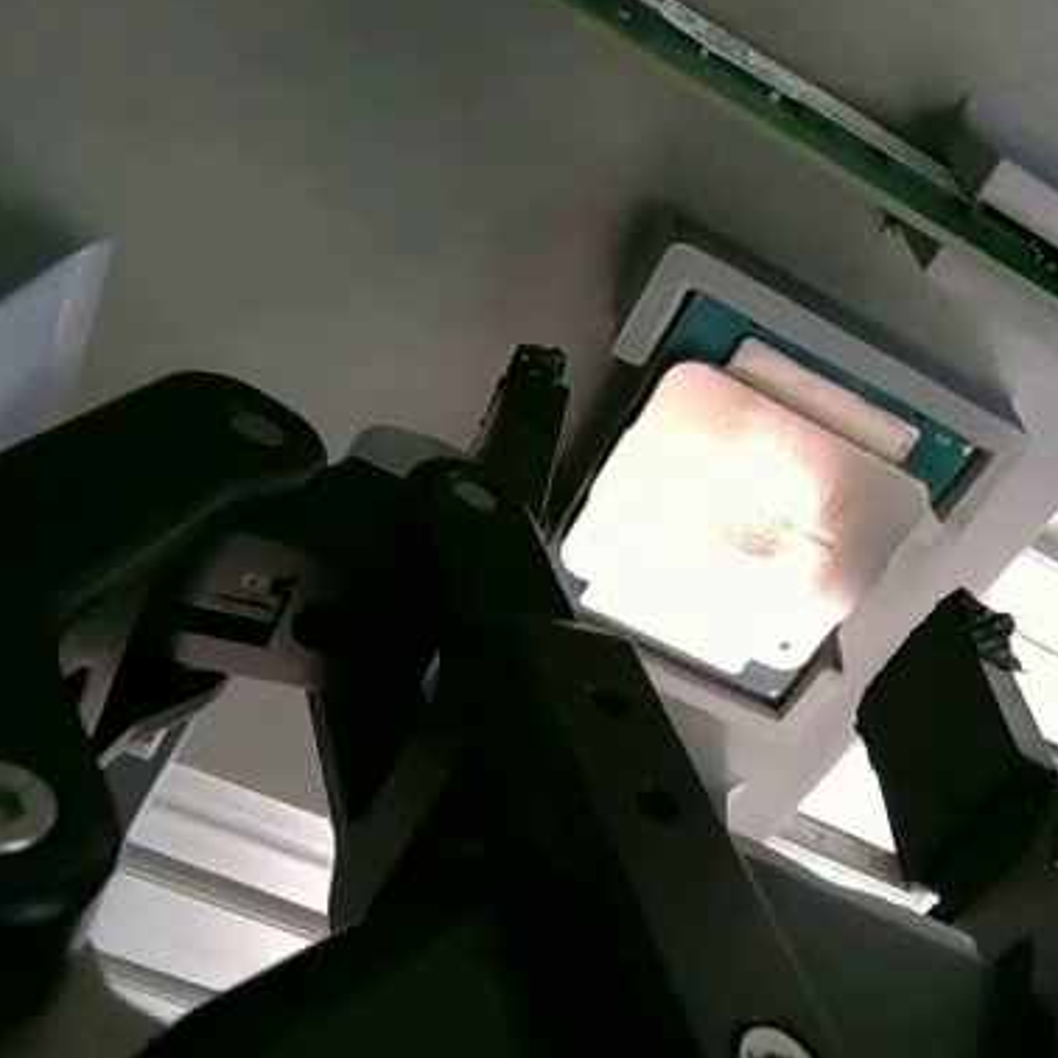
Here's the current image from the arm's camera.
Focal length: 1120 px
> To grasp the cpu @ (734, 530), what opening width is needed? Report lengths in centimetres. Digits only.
4.3
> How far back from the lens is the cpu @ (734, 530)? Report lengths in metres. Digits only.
0.159
